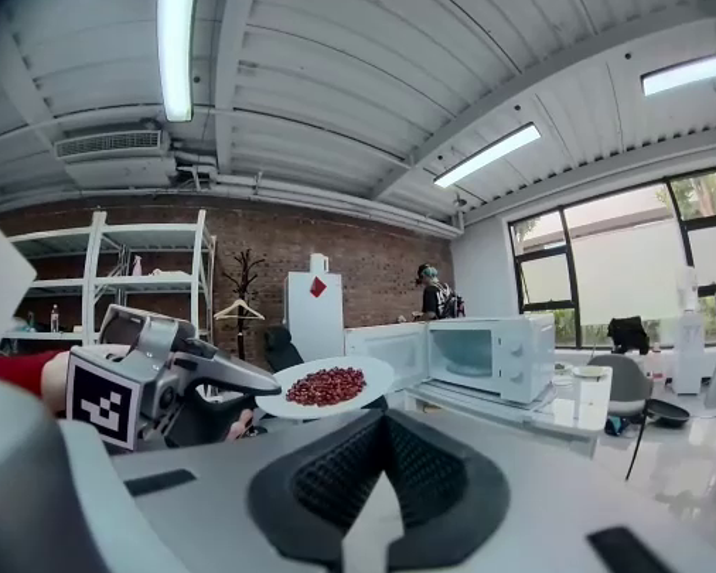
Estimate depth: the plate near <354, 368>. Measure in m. 0.26
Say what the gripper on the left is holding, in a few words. a white plate of dark red pieces
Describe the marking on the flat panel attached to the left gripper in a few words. black and white square fiducial marker
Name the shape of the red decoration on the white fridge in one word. diamond
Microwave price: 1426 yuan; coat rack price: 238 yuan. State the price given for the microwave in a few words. 1426 yuan
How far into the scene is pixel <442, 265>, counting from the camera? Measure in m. 3.75
